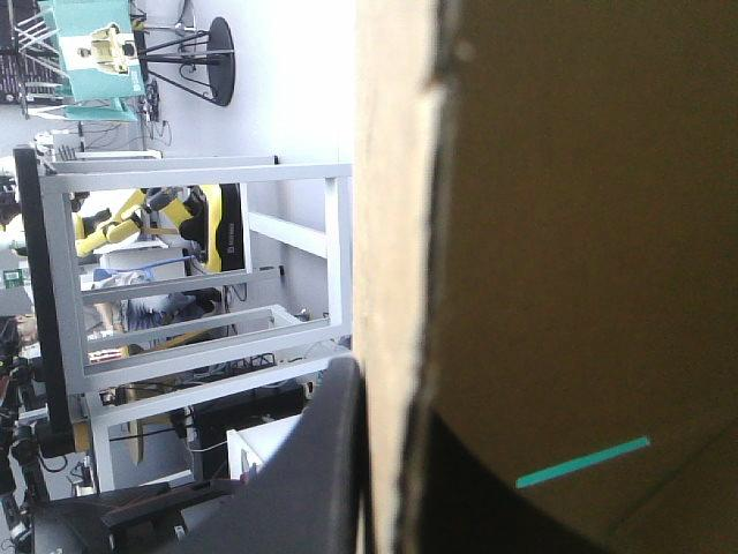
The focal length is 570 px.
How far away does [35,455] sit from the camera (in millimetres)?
1648

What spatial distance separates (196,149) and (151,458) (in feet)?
8.186

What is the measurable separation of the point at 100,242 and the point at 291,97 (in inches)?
53.24

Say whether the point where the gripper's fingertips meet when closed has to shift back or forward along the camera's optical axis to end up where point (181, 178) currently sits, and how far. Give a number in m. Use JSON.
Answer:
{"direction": "forward", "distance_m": 1.680}

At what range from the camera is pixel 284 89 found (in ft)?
9.170

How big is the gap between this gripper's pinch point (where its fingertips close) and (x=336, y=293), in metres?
2.070

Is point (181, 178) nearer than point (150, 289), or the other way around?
point (181, 178)

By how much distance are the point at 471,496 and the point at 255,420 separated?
7.211 feet

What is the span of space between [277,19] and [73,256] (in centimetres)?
166.5

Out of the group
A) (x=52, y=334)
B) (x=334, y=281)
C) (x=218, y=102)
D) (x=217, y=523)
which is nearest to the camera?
(x=217, y=523)

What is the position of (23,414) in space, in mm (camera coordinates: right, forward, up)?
(-1066, 1799, -518)

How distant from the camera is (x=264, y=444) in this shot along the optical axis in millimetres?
1719

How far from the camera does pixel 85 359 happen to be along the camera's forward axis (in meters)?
1.685

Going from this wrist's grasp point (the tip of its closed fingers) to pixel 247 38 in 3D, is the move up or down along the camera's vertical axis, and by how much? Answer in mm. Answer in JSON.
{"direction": "up", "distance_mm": 1178}

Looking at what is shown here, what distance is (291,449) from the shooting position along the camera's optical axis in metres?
0.082

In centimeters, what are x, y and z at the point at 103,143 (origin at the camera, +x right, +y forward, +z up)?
(-231.4, 507.7, 93.0)

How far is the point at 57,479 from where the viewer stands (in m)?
1.783

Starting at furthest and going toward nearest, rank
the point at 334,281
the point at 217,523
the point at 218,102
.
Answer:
the point at 218,102
the point at 334,281
the point at 217,523

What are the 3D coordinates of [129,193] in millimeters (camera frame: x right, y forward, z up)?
(-1340, 3264, 317)

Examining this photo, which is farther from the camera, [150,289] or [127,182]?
[150,289]

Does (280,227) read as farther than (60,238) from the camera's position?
Yes

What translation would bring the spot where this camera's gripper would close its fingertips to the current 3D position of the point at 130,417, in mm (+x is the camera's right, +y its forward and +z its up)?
(-720, 1641, -484)

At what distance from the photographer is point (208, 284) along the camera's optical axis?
3089 millimetres

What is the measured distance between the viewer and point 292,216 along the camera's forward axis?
111.54 inches

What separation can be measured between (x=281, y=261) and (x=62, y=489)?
4.700 ft

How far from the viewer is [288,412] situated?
2234 millimetres

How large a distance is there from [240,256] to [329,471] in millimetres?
3217
